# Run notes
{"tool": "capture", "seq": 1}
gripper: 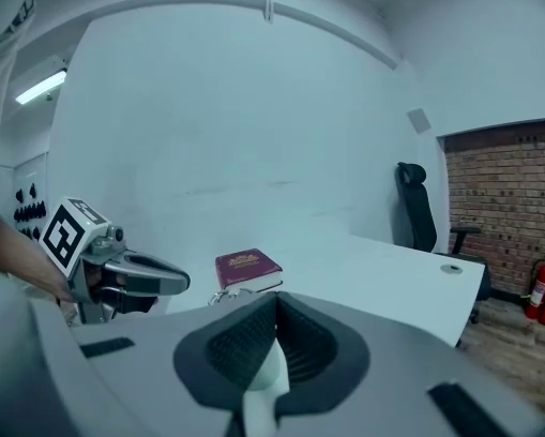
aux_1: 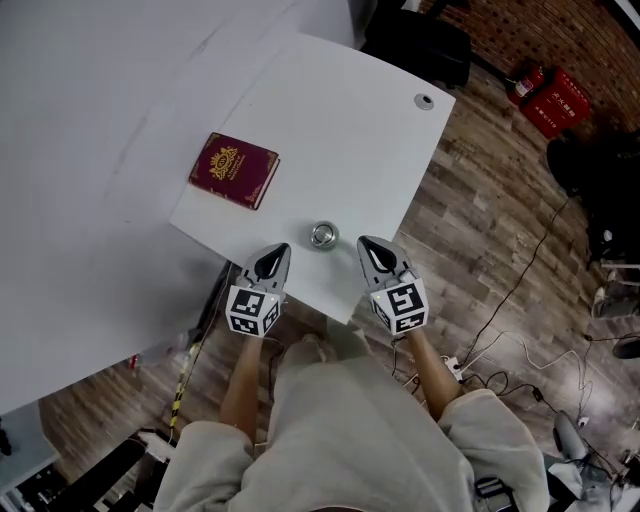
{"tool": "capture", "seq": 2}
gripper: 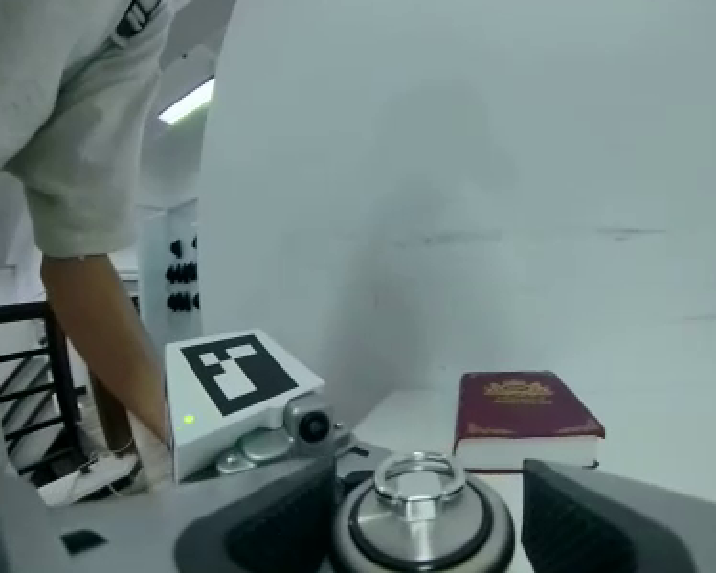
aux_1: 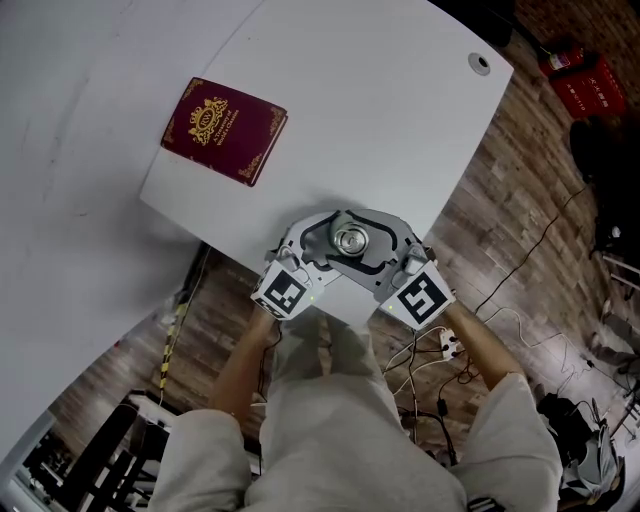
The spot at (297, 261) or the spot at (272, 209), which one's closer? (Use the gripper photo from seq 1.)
spot at (297, 261)
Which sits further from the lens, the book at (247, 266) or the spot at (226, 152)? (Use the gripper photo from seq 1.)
spot at (226, 152)
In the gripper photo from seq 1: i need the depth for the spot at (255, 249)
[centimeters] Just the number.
62.6
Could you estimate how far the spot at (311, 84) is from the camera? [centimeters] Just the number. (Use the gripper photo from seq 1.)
68.6
